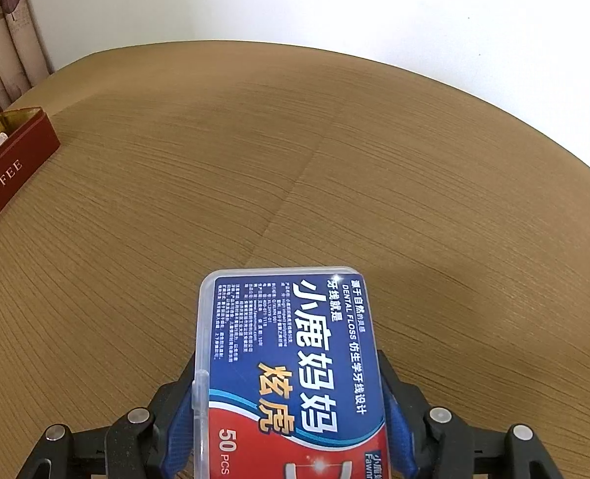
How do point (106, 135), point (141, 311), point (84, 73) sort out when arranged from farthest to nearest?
point (84, 73) > point (106, 135) > point (141, 311)

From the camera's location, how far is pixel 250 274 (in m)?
0.110

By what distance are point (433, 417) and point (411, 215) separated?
0.136 m

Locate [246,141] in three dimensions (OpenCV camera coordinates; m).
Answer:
(-0.037, -0.078, 0.228)

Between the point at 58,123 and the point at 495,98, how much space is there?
0.541 m

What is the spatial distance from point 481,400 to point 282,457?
10.8cm

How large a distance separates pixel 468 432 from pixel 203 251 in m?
0.153

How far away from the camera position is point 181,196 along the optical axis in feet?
0.635

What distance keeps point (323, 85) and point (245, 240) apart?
8.40 inches

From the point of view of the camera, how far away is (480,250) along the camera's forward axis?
16.8cm

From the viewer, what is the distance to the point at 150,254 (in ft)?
0.543

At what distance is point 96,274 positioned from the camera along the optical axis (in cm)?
15.8

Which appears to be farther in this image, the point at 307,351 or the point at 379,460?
the point at 307,351

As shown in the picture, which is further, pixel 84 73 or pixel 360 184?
pixel 84 73

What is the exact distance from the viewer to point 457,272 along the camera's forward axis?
0.158m

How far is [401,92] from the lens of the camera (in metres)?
0.293

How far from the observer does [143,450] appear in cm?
5.7

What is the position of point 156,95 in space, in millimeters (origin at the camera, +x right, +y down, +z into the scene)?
(-156, -171, 296)

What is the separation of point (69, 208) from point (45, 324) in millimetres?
100

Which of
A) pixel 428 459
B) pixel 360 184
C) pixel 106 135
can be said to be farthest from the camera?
pixel 106 135

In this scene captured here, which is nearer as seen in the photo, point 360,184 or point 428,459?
point 428,459

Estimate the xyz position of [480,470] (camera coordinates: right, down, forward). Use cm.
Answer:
(5.4, 6.3, 5.5)

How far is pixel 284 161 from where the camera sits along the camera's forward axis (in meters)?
0.212
